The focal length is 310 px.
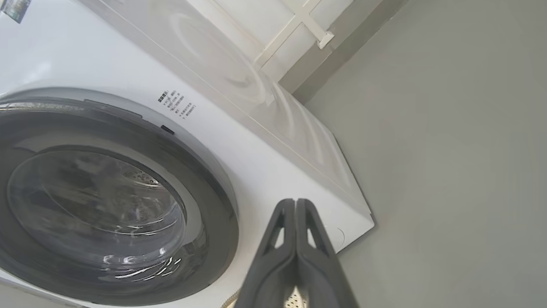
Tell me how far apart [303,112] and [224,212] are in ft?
1.655

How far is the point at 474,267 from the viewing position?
1.512ft

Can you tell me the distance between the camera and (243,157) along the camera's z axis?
20.58 inches

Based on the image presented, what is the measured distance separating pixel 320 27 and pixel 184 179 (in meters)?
1.079

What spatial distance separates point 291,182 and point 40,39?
0.411 metres

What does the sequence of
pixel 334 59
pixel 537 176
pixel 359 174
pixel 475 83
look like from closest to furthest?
pixel 537 176
pixel 475 83
pixel 359 174
pixel 334 59

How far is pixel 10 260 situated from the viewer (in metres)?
0.567

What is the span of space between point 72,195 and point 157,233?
16.9 centimetres

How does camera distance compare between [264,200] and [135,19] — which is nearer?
[135,19]

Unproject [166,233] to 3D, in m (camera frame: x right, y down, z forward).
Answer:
(-0.221, 0.163, 0.626)

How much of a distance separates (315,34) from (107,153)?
1.105 m

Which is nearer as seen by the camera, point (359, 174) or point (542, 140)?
point (542, 140)

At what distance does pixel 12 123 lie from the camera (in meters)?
0.412

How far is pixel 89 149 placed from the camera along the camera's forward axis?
0.473 metres

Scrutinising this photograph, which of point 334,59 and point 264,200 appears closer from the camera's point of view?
point 264,200

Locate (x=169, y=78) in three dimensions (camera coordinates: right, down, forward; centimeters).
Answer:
(-14.6, -10.5, 44.9)

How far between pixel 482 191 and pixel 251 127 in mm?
424

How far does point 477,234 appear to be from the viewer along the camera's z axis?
1.603 feet

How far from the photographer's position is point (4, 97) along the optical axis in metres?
0.438

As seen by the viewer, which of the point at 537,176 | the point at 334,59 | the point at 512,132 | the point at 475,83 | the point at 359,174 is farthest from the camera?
the point at 334,59

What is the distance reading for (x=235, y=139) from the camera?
50.4 centimetres

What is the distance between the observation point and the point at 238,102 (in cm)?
55.3

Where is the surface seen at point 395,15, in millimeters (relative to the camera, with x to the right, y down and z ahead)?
(455, -514, 1171)
